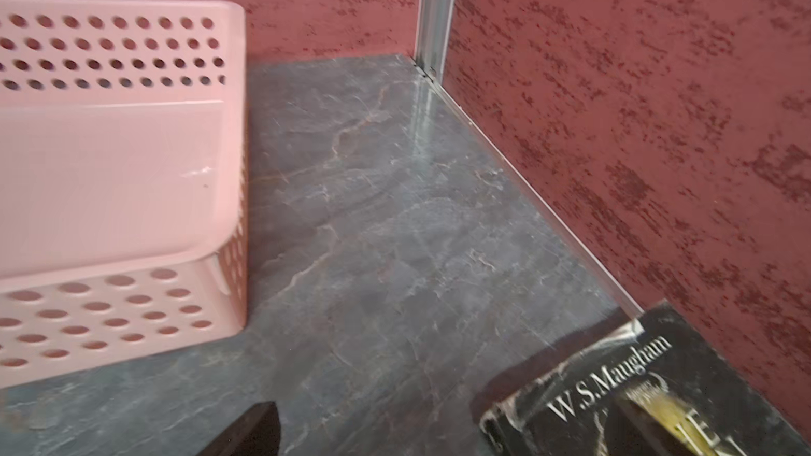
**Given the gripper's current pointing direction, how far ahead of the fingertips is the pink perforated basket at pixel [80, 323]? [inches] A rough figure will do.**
2 in

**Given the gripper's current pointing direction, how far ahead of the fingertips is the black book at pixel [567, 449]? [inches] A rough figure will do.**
2 in

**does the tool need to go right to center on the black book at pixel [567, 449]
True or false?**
true

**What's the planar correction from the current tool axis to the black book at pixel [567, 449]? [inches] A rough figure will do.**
right 3 in, then down 3 in

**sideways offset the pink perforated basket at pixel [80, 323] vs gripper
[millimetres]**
left 158 mm

